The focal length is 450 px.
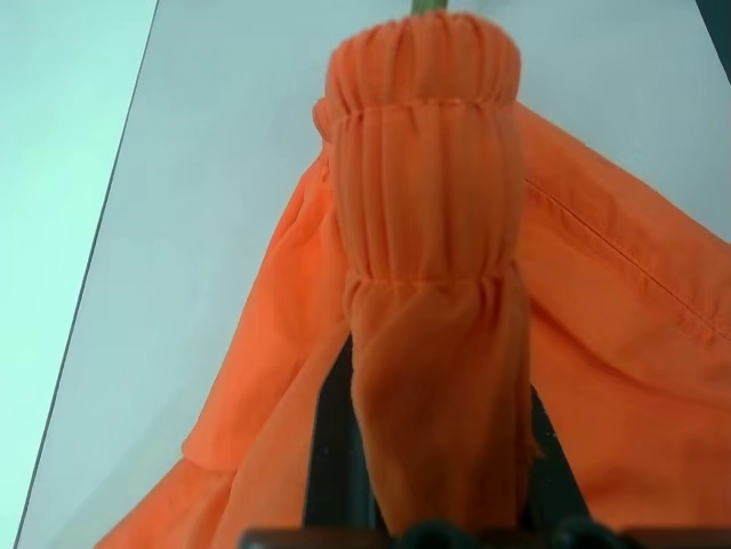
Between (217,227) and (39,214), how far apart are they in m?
0.15

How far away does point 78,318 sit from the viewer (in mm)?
277

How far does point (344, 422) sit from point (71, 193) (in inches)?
13.29

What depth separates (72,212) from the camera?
31.1 cm

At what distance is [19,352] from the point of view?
0.28 metres

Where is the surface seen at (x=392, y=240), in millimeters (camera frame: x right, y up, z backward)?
(4, 5, -63)

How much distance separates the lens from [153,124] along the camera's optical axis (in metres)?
0.32

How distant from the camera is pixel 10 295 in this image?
0.29 meters

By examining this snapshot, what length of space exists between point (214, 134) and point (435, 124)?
0.927ft

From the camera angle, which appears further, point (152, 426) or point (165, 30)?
point (165, 30)

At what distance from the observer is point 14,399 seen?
10.41 inches

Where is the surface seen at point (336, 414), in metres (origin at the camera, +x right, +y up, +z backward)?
(-0.004, -0.020, -0.065)

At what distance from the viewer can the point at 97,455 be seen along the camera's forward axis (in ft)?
0.78

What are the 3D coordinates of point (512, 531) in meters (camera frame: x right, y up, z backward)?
(0.019, -0.033, -0.058)

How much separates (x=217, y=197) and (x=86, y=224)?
0.322ft

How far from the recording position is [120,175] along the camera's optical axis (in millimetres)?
313

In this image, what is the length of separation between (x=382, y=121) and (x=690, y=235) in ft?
0.48

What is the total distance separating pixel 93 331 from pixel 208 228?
0.09m

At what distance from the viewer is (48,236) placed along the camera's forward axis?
30.8 cm
